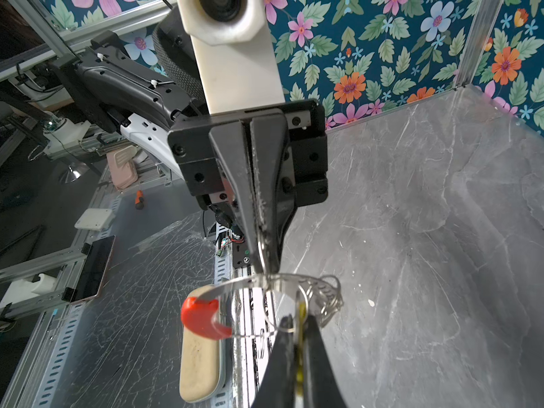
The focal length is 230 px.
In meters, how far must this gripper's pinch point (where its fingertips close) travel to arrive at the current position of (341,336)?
0.377

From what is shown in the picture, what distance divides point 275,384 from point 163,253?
2.083 feet

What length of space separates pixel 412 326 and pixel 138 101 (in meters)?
0.527

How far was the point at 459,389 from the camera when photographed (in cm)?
32.2

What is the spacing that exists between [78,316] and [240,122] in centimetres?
70.5

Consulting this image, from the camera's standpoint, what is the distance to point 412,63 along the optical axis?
0.649 meters

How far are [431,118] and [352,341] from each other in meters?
0.604

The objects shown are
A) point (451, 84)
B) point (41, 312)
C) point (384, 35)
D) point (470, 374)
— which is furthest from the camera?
point (451, 84)

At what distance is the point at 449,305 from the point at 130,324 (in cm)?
64.8

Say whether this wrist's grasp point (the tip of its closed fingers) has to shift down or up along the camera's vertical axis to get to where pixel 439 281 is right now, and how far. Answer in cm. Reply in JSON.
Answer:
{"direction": "down", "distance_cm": 8.8}

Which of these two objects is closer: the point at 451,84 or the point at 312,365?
the point at 312,365

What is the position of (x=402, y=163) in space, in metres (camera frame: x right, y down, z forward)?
(0.343, -0.099, 0.562)

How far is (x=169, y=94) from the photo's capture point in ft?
0.898

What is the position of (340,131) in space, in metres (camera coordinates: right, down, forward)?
(0.221, -0.216, 0.697)

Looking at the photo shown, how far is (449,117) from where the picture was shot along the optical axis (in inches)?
23.64

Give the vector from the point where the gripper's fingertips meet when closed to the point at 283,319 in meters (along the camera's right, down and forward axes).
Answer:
(-0.005, -0.006, -0.005)

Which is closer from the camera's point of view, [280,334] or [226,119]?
[280,334]

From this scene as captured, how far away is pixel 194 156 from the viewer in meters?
0.145

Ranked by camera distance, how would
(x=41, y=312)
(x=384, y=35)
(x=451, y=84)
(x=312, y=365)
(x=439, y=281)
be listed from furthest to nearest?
(x=451, y=84), (x=41, y=312), (x=384, y=35), (x=439, y=281), (x=312, y=365)

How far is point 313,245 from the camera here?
0.519m

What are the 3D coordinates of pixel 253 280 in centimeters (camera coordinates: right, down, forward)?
(-0.8, 3.4, 11.1)

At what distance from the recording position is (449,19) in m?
0.566

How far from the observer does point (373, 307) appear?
1.362 feet

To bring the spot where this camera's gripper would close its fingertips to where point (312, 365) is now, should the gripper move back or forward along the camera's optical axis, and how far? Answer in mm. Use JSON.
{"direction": "back", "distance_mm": 29}

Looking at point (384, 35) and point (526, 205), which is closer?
point (526, 205)

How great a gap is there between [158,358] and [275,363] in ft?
1.740

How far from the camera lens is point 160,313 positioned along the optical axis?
53.9 cm
